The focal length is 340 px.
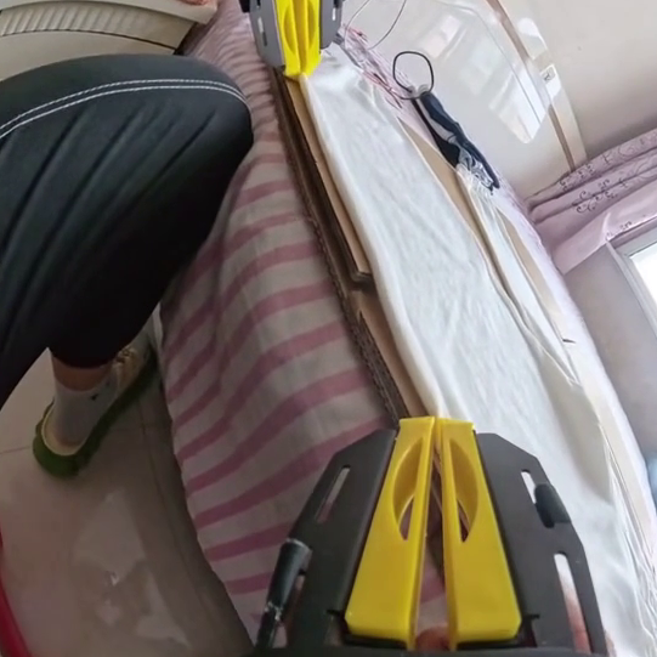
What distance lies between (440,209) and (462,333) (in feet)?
0.825

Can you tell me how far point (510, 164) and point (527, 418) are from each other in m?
2.278

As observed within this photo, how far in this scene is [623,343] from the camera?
5.981 feet

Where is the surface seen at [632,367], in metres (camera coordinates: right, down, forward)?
(2.071, 0.131, 1.758)

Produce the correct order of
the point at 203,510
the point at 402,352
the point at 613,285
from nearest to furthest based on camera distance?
the point at 402,352 < the point at 203,510 < the point at 613,285

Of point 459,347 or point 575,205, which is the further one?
point 575,205

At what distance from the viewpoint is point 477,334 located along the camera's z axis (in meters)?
0.363

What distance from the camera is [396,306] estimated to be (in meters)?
0.271

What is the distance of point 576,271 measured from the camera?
2.107m

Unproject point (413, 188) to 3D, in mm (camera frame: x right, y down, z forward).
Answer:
(110, -206, 482)

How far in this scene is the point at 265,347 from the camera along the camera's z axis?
0.969 ft

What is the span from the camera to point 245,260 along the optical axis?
0.330 metres

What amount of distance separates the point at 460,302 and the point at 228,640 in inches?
34.88

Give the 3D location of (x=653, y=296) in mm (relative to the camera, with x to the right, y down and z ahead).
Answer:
(2411, -448, 1889)

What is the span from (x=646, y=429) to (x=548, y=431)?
2.321 m

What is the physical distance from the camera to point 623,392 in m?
1.765

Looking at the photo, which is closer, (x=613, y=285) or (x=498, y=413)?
(x=498, y=413)

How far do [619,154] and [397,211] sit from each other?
271.6cm

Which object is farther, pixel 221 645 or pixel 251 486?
pixel 221 645

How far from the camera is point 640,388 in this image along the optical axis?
1692 mm

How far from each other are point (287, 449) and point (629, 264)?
293.4 centimetres

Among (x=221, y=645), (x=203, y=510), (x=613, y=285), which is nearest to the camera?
(x=203, y=510)

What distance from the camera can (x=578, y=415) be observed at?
1.305 ft
